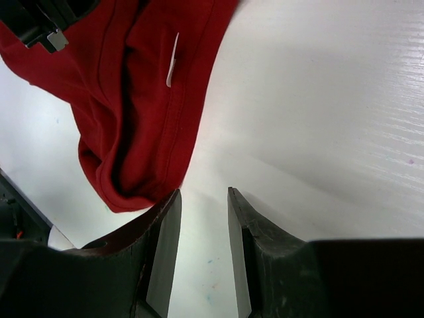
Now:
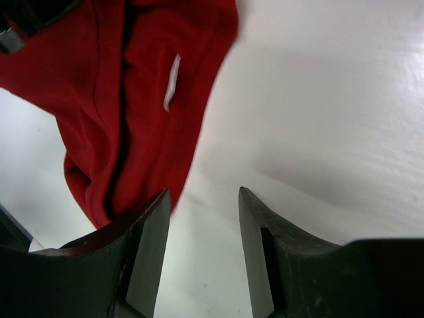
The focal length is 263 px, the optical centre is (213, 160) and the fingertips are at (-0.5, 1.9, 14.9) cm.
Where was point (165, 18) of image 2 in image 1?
[165, 2]
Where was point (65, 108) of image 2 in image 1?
[79, 94]
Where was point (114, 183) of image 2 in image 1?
[121, 160]
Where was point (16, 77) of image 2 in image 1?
[33, 67]
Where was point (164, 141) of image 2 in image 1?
[167, 120]
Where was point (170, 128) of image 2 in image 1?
[173, 105]
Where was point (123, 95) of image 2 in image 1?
[126, 74]
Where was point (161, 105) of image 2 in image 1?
[164, 83]
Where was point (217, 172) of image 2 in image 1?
[218, 159]
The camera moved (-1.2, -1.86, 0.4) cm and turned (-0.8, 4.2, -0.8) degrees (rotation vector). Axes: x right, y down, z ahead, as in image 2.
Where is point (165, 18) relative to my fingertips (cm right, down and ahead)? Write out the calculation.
Same point in image 1: (165, 2)
Lens distortion: small, but the shift is too small to rely on once the turn is undone
Depth ≈ 16.9 cm
Right of the camera = (x - centre x) * depth / focal length = (165 - 213) * 16.9 / 263 = -3.1 cm
Down from the camera = (y - centre y) * depth / focal length = (18 - 160) * 16.9 / 263 = -9.1 cm
From the fingertips = (right, down, depth) - fingertips = (-3.1, -9.1, 16.9) - (-0.5, 1.9, 14.9) = (-2.6, -11.0, 2.0) cm
Between the fingers? no
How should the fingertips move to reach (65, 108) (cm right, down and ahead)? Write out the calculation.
Same point in image 1: (79, 94)
Lens distortion: small
Corrected for the turn = (79, 94) rotated by (0.8, -4.2, 0.8) degrees = (54, 85)
Disparity in y = 85 - 108 = -23 px
Pixels from centre = 85 - 160 = -75 px
Depth = (focal length * move down - pixels from centre * move ahead) / disparity = (263 * (-1.86) - (-75) * 0.4) / (-23) = (-489.18 - (-30)) / (-23) = -459.18 / (-23) = 20.0 cm
Right of the camera ≈ -11.4 cm
Down from the camera ≈ -4.1 cm
From the fingertips = (right, down, depth) - fingertips = (-11.4, -4.1, 20.0) - (-0.5, 1.9, 14.9) = (-10.9, -6.0, 5.1) cm
Between the fingers? no
